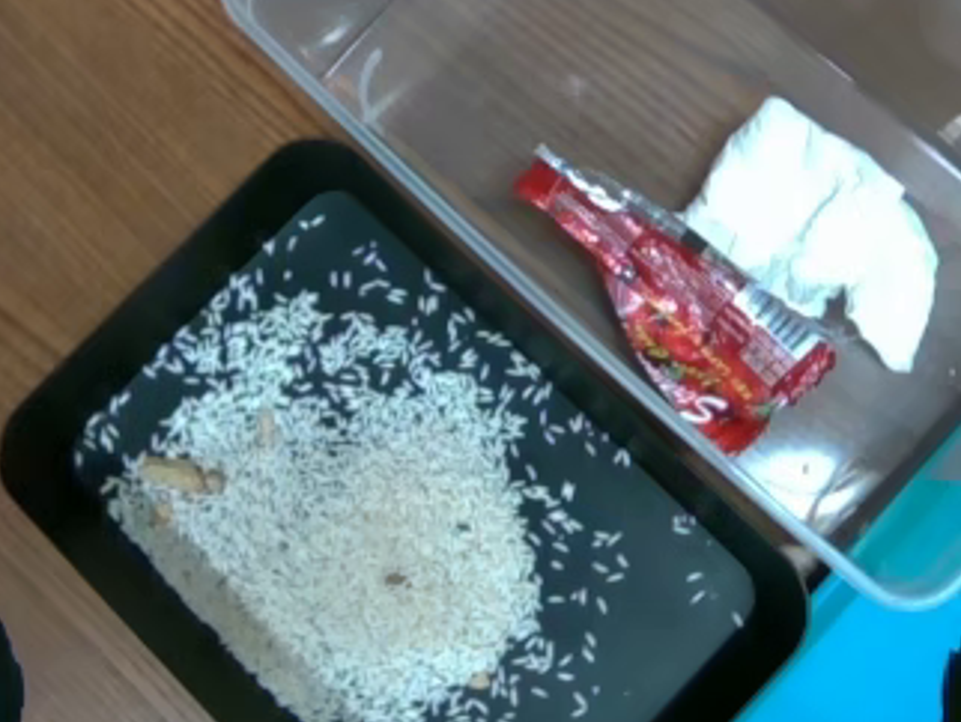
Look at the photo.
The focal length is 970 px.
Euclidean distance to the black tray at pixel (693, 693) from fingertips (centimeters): 31.5
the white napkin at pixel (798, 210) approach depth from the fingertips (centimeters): 28.4
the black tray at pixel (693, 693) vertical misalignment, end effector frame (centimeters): down by 22.3
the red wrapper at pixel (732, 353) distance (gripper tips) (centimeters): 28.4
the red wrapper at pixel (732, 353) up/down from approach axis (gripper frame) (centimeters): down by 9.6
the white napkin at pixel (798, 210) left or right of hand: right
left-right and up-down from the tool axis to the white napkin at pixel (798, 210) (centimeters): right by 11.9 and down by 5.0
